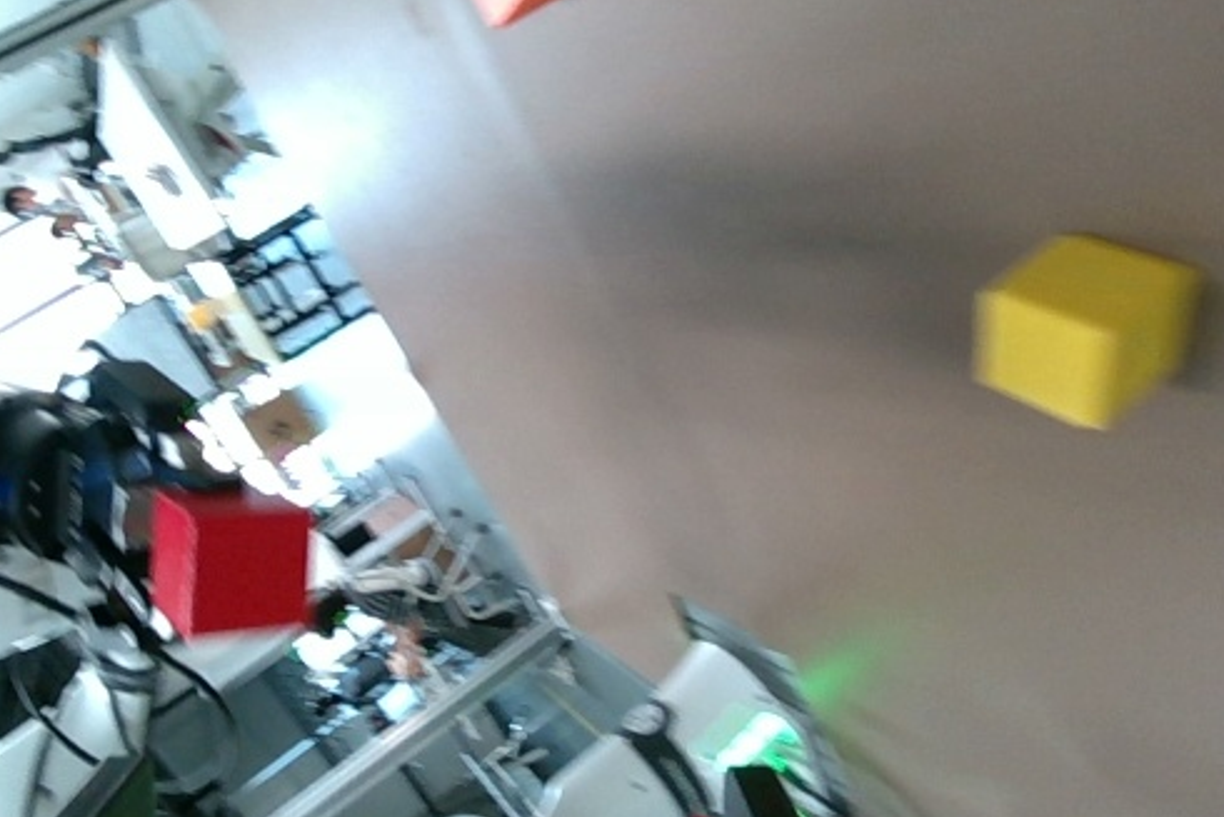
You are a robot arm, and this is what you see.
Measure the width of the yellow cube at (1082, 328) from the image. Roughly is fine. Around 8 centimetres.
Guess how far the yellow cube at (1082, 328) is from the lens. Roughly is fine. Around 34 centimetres.
